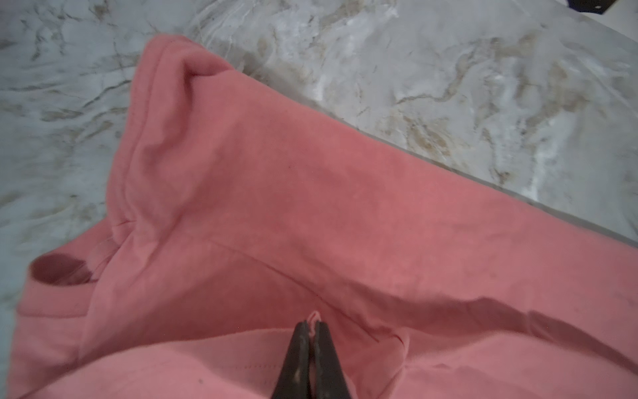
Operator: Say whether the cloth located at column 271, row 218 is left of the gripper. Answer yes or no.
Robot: yes
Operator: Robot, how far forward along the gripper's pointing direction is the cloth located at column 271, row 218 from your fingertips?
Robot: 0.078 metres
